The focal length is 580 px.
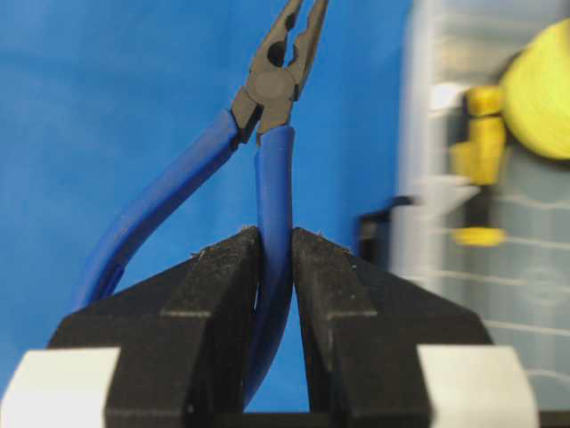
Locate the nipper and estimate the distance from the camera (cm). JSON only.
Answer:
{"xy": [272, 89], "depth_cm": 14.1}

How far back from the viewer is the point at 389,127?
343mm

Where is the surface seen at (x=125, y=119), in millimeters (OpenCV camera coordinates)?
(-96, -63, 354)

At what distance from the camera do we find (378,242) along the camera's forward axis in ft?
1.000

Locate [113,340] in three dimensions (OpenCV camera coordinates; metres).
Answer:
(-0.023, 0.016, 0.081)

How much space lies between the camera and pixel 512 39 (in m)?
0.349

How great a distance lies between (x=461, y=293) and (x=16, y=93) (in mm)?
294

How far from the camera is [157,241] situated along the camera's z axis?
0.335m

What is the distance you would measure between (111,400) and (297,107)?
0.976 ft

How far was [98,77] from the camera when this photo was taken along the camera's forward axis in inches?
14.23

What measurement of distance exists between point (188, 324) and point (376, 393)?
0.098 feet

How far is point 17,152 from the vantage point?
352 mm

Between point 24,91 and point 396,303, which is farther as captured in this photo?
point 24,91

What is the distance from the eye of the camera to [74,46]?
1.205ft

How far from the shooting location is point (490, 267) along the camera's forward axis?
12.64 inches

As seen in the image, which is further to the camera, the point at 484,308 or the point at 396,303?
the point at 484,308

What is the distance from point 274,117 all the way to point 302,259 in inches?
1.46
